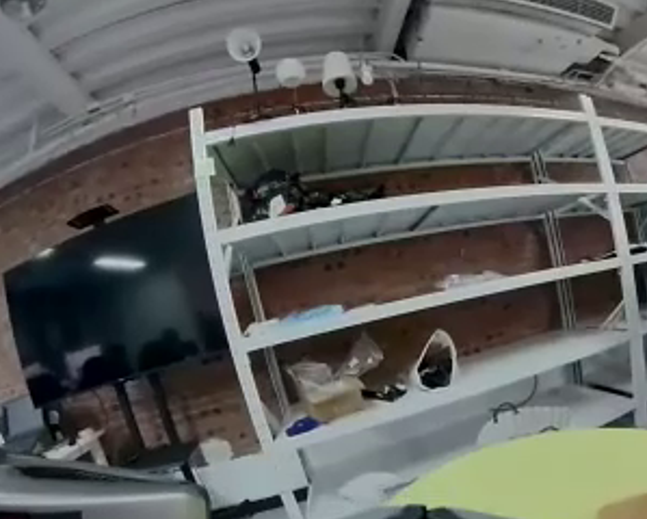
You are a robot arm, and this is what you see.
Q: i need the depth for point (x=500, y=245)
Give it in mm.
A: Approx. 2029 mm.
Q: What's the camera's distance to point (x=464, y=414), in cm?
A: Approx. 182.0 cm.
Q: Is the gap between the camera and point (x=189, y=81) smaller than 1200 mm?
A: No.
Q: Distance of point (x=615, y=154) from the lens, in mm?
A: Approx. 2010 mm.
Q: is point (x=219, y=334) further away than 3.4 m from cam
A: No.
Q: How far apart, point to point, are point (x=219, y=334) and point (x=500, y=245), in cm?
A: Approx. 180.2 cm.
